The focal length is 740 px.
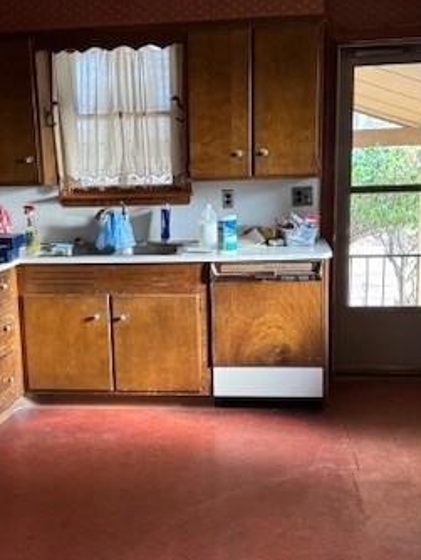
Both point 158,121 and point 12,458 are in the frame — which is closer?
point 12,458

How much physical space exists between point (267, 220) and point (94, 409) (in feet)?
5.08

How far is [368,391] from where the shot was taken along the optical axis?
454 centimetres

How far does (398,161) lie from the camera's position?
15.1ft

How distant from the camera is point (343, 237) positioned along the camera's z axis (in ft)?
15.3

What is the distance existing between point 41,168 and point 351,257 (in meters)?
1.99

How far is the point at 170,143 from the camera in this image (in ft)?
14.8

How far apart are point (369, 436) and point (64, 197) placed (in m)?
2.32

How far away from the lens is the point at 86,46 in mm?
4320

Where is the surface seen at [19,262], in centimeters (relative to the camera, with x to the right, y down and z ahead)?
(-110, -10, 424)

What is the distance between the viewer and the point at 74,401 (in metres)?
4.42

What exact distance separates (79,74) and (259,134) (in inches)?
45.7

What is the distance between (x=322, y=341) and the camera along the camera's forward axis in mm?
4124

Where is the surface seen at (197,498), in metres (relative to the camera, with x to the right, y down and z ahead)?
(-0.06, 0.94, 3.17)

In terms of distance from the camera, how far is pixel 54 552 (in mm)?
2761

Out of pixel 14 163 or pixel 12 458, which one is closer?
pixel 12 458

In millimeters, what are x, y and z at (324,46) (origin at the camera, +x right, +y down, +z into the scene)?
(662, -1363, 4419)

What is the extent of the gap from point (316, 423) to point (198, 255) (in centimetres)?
111

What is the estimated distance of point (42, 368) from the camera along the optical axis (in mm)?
4306

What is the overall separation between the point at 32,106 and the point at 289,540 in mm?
2864
